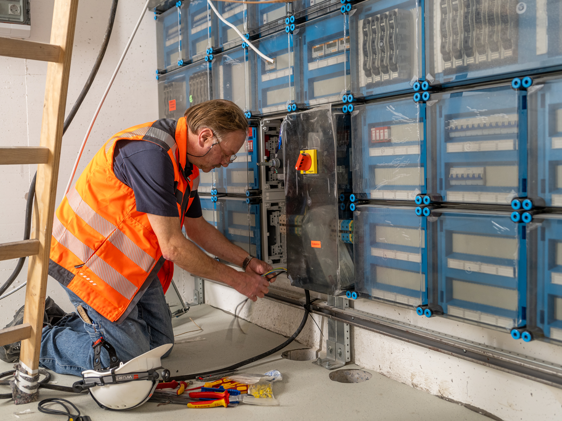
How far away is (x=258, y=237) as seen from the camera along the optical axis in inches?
97.8

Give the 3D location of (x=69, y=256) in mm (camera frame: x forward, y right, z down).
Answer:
(1782, -828, 181)

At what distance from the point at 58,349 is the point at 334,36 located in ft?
5.95

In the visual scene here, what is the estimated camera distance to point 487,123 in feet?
4.76

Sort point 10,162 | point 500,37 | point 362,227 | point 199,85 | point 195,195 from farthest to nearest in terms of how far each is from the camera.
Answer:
point 199,85, point 195,195, point 362,227, point 500,37, point 10,162

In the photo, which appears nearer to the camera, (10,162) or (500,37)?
(10,162)

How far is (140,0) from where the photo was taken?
10.0 feet

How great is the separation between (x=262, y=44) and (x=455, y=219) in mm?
1331

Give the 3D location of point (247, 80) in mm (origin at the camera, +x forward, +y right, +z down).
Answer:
(2429, -179, -688)

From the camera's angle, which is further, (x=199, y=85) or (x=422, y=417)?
(x=199, y=85)

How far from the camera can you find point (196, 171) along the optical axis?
6.57 feet

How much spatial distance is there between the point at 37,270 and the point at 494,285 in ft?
4.58

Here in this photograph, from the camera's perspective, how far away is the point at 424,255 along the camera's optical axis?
165 centimetres

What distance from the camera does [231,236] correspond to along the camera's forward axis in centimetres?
269

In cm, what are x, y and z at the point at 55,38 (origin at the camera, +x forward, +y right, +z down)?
(122, -61, -46)

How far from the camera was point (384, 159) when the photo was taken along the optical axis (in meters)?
1.76

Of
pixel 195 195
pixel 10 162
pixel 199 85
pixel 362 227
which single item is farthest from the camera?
pixel 199 85

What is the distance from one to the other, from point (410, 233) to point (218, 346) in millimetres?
1204

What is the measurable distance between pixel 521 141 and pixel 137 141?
4.31 feet

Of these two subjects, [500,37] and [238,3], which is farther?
[238,3]

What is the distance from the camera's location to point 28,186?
266 cm

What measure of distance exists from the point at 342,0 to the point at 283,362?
159cm

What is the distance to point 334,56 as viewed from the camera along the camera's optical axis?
6.37 feet
